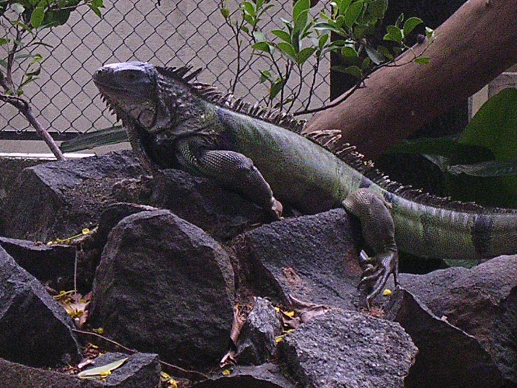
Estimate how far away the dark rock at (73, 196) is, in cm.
380.0
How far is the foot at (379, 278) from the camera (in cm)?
325.0
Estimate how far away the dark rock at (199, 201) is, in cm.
376.0
